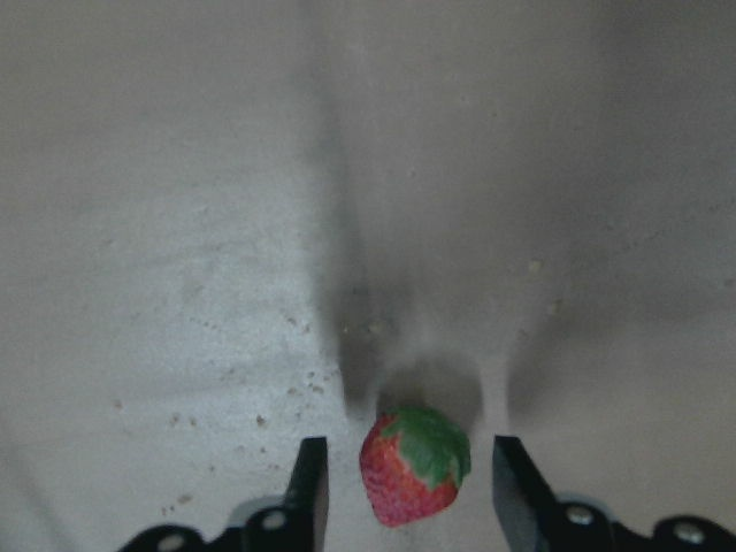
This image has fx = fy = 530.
What is the Euclidean distance from the gripper fingertips to the strawberry at (415, 453)? Give it in cm. Digits only.
Answer:
1.3
